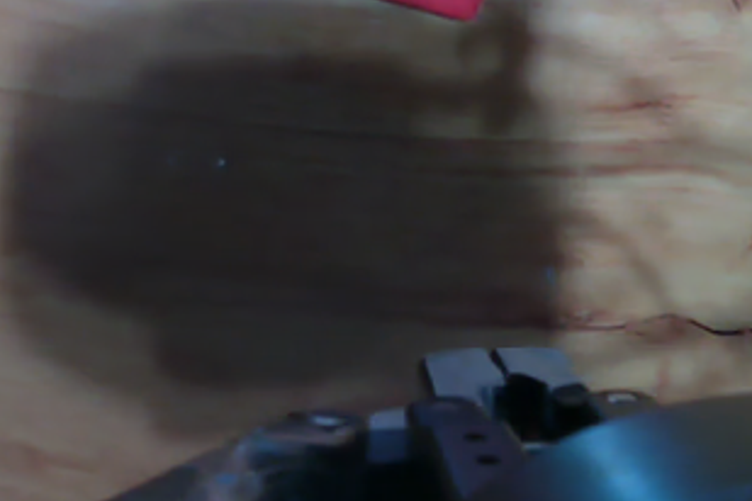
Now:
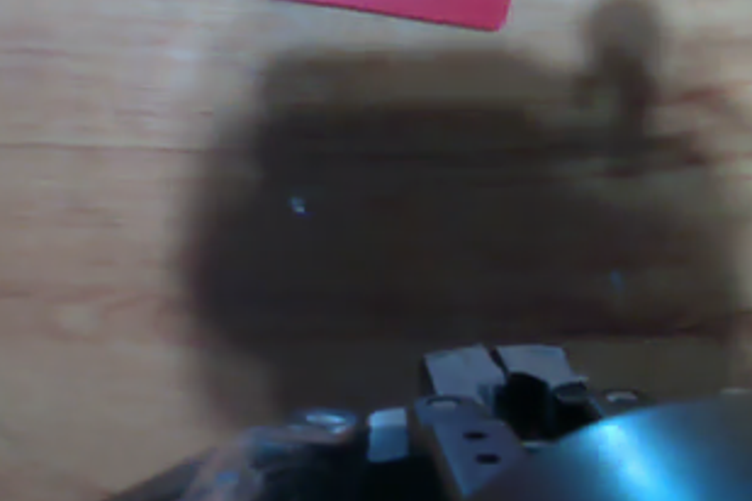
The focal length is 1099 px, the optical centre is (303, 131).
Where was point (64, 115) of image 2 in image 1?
[19, 59]
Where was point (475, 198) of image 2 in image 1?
[426, 184]
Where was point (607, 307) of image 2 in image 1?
[540, 303]
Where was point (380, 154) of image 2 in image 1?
[338, 132]
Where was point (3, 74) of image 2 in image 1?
out of view
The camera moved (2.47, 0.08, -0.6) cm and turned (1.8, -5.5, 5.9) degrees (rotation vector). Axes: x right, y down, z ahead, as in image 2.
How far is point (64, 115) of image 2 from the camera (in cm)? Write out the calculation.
Same point in image 1: (19, 59)
Lens distortion: small
Without the rotation = (19, 59) rotated by (-1.8, 5.5, -5.9) degrees = (125, 118)
Shift in x = 125 − 64 = 61 px
Pixels from centre = 125 − 303 = -178 px
Depth = (focal length × move right − pixels from centre × move ahead) / shift = (1099 × 2.47 − (-178) × (-0.6)) / 61 = (2714.53 − 106.8) / 61 = 2607.73 / 61 = 42.7 cm
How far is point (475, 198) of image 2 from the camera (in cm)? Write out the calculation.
Same point in image 1: (426, 184)
Lens distortion: small
Without the rotation = (426, 184) rotated by (-1.8, 5.5, -5.9) degrees = (541, 201)
Shift in x = 541 − 475 = 66 px
Pixels from centre = 541 − 303 = 238 px
Depth = (focal length × move right − pixels from centre × move ahead) / shift = (1099 × 2.47 − 238 × (-0.6)) / 66 = (2714.53 − (-142.8)) / 66 = 2857.33 / 66 = 43.3 cm
